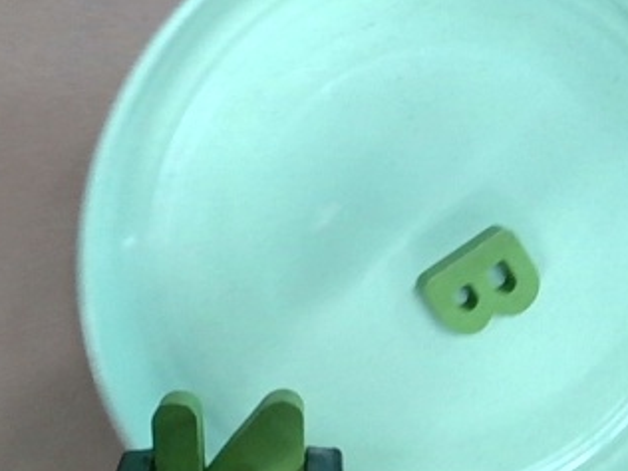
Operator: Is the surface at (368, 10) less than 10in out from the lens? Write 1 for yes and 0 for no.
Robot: 1
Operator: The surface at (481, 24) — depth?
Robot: about 21.2cm
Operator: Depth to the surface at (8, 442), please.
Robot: about 22.6cm
